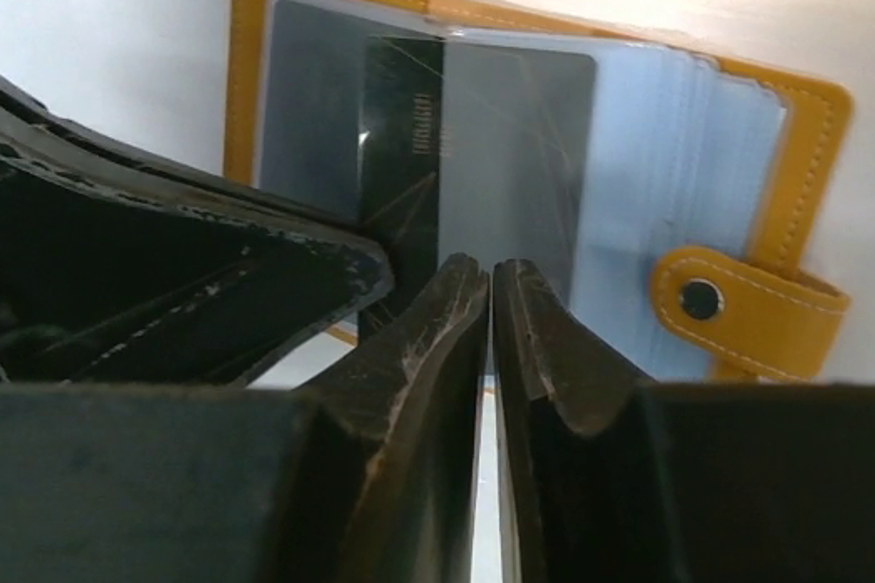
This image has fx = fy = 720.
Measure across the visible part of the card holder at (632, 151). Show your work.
Real size ~ 16.1 cm
Edges: (227, 104), (803, 244)
Size in pixels = sqrt((803 - 227)**2 + (244 - 104)**2) = 593 px
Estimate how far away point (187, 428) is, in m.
0.033
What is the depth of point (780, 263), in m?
0.163
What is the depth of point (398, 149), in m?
0.189
